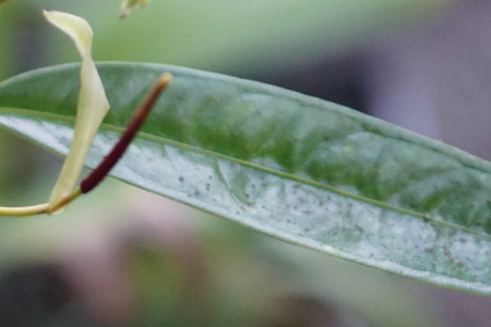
Let me know the length of the dark red stem segment at column 125, row 136. (in centimeters)
2.8 centimetres.
What distance is the dark red stem segment at column 125, row 136 from the camera at? (in centimeters)
27.0 centimetres.
Camera-to-pale yellow curled leaf at column 84, row 104 range? (in centimeters)
27.8 centimetres.
